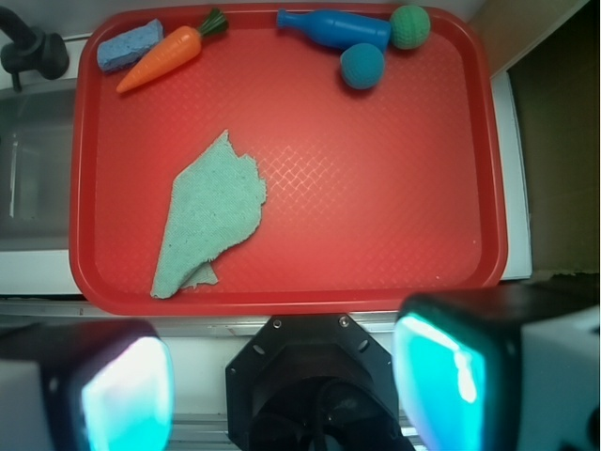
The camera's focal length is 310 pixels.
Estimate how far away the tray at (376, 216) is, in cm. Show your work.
Actual size ≈ 41.5 cm
Edges: (72, 163), (498, 153)
Size in the image = sqrt((498 - 72)^2 + (163 - 153)^2) = 426 px
Depth = focal length * actual size / size in the image = 310 * 41.5 / 426 = 30.2 cm
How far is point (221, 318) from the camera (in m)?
0.292
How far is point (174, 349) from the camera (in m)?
0.289
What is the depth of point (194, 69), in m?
0.310
